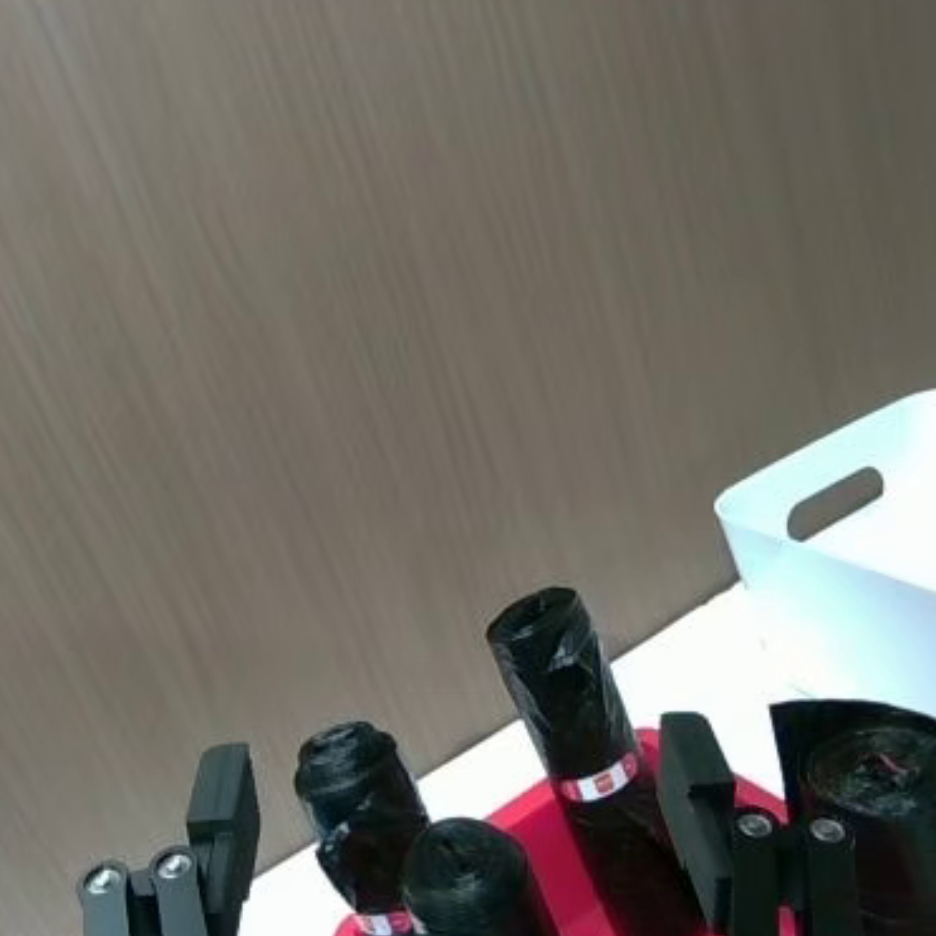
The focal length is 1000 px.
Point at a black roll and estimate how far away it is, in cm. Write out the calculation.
Location: (543, 637)
Opposite edges: (555, 789), (641, 754)
Apparent span = sqrt((641 - 555)**2 + (789 - 754)**2) = 93 px
Actual span ~ 3.9 cm
Distance from the camera = focal length * actual span / apparent span = 1000 * 3.9 / 93 = 41.9 cm
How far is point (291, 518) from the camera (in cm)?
55.7
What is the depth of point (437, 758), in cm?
62.0
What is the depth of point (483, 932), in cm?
27.3
